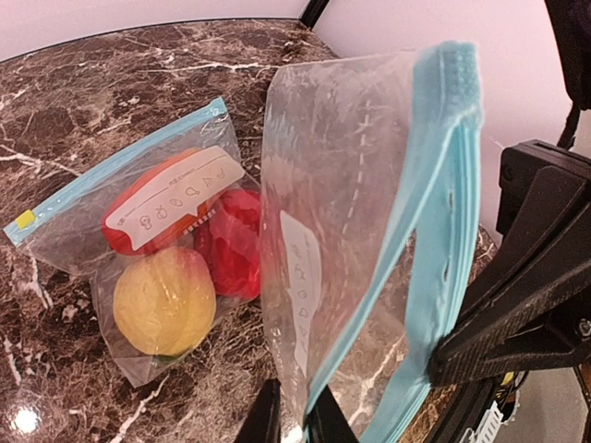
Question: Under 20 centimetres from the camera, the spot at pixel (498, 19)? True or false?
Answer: False

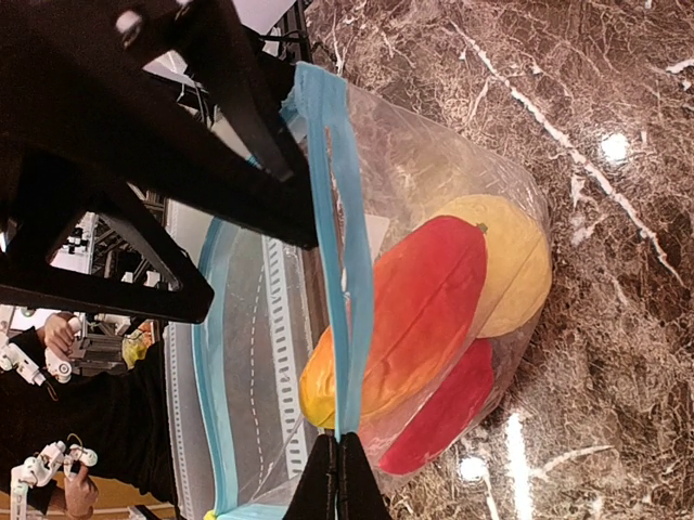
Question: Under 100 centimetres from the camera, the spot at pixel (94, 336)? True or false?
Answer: False

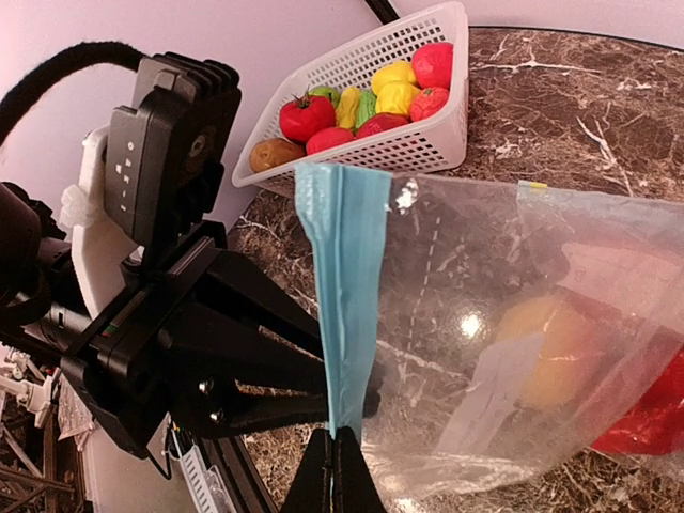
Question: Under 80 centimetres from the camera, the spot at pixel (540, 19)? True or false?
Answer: True

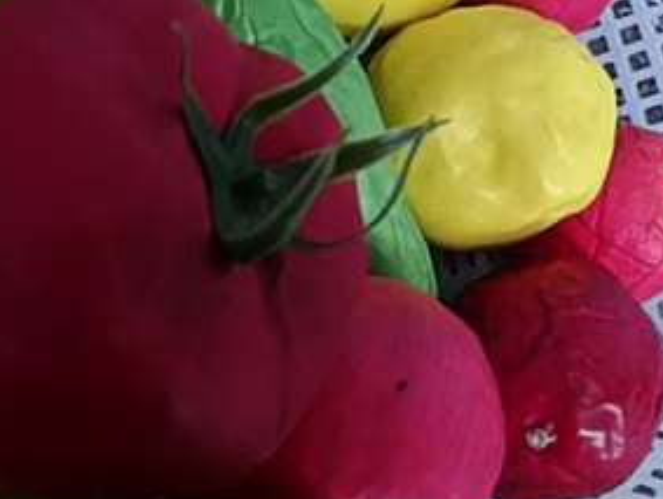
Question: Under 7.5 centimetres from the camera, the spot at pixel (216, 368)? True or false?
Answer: False

